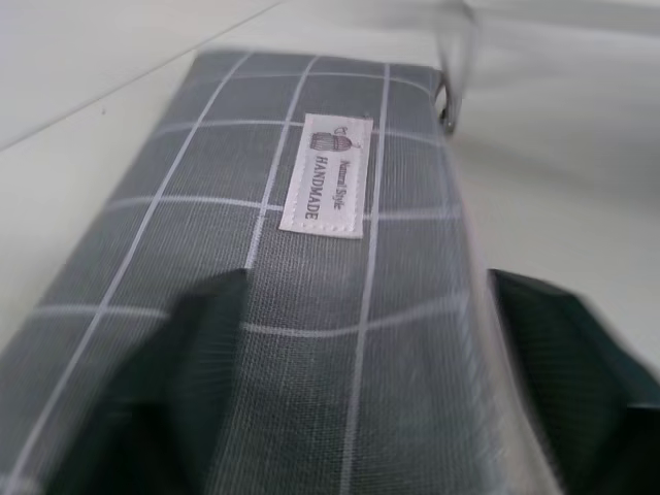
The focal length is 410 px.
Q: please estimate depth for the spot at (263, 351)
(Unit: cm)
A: Estimated at 9.4 cm.
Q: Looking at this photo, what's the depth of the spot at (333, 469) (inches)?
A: The camera is 3.0 in from the spot at (333, 469).
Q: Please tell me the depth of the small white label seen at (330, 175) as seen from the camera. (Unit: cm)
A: That's 12.9 cm.
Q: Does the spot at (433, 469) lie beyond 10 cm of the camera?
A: No
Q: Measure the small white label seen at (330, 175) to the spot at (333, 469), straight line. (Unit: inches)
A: About 3.3 in, straight-line.
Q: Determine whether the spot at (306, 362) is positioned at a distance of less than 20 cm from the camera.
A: Yes
